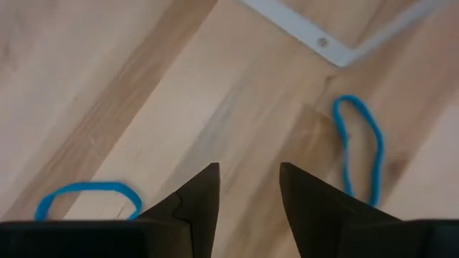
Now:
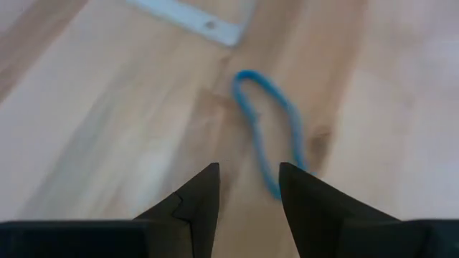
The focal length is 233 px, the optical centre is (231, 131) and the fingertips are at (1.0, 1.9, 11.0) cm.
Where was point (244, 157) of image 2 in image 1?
[331, 169]
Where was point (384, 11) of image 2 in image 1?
out of view
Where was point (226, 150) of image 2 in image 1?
[318, 160]
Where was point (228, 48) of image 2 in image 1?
[335, 67]
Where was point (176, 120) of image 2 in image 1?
[281, 128]
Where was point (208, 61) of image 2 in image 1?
[315, 78]
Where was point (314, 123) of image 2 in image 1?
[396, 148]
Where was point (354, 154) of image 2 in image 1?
[425, 182]
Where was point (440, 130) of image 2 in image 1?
out of view
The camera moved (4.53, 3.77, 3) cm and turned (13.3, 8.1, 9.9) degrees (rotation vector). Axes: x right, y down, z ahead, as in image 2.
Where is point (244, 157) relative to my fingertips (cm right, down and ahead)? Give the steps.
Same point in image 1: (331, 169)
Lens distortion: small
Corrected for the turn = (331, 169) rotated by (-13.3, -8.1, -9.9) degrees = (308, 208)
Shift in x = 308 - 244 = 64 px
Pixels from centre = 308 - 231 = 77 px
Depth = (focal length · move right - pixels from centre · move ahead) / shift = (233 · 4.53 - 77 · 3) / 64 = (1055.49 - 231) / 64 = 824.49 / 64 = 12.9 cm
Right of the camera = (x - centre x) · depth / focal length = (244 - 231) · 12.9 / 233 = 0.7 cm
Down from the camera = (y - centre y) · depth / focal length = (157 - 131) · 12.9 / 233 = 1.4 cm
Offset = (right, down, depth) - fingertips = (0.7, 1.4, 12.9) - (1.0, 1.9, 11.0) = (-0.3, -0.5, 1.9) cm
Would the fingertips close on that exact spot? no
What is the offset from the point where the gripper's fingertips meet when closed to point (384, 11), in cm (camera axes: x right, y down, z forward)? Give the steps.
Same point in image 1: out of view, so can't triangulate
Depth ≈ 17.1 cm
Right of the camera ≈ 11.5 cm
Down from the camera ≈ -8.9 cm
Offset = (right, down, depth) - fingertips = (11.5, -8.9, 17.1) - (1.0, 1.9, 11.0) = (10.5, -10.8, 6.1) cm
Would the fingertips close on that exact spot? no
